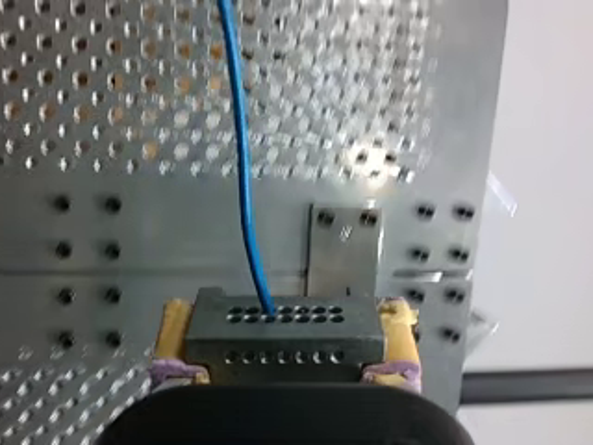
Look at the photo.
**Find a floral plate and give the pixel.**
not in the image

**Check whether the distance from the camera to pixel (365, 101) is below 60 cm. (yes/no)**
yes

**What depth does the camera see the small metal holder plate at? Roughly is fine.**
39 cm

